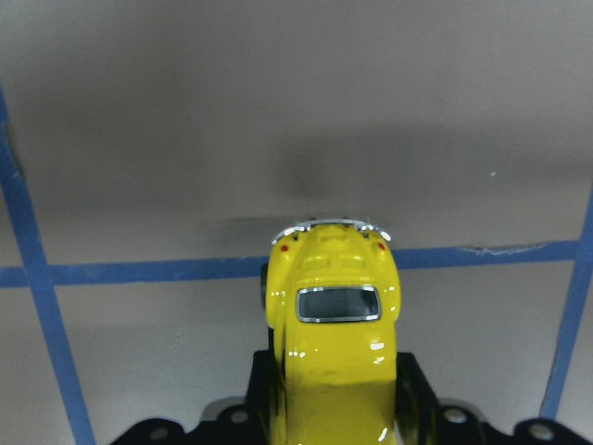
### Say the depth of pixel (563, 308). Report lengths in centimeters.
20.4 centimeters.

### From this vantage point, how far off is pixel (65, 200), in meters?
0.172 meters.

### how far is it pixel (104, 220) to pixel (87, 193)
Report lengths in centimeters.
1.2 centimeters.

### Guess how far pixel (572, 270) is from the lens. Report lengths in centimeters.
19.7 centimeters.

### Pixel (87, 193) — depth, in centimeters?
17.1 centimeters.

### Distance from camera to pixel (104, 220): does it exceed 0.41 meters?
Nope.

